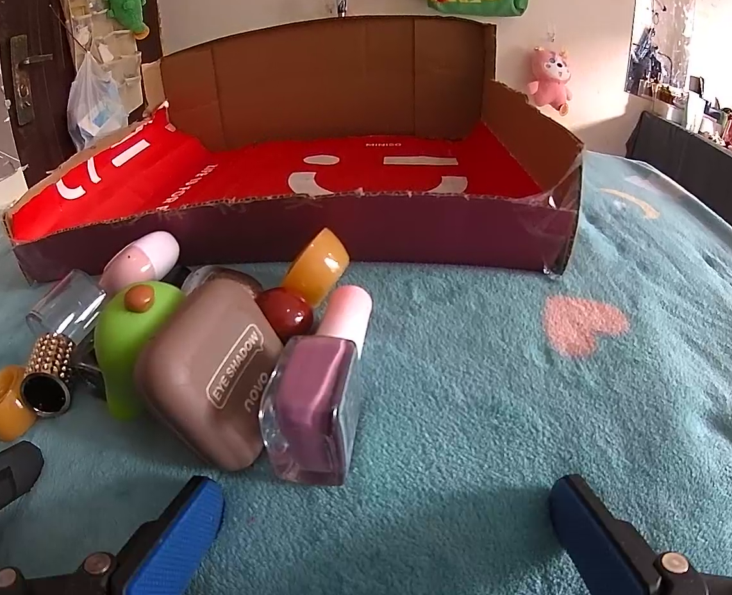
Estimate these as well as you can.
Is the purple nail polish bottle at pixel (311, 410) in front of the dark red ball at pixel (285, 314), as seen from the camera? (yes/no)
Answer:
yes
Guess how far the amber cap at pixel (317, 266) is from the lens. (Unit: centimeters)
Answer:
15.8 cm
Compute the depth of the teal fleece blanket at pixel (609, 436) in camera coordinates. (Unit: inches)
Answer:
4.4 in
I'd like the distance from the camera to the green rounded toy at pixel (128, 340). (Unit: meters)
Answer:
0.101 m
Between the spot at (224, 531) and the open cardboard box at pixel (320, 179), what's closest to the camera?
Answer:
the spot at (224, 531)
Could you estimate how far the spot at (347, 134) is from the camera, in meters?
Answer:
0.403 m
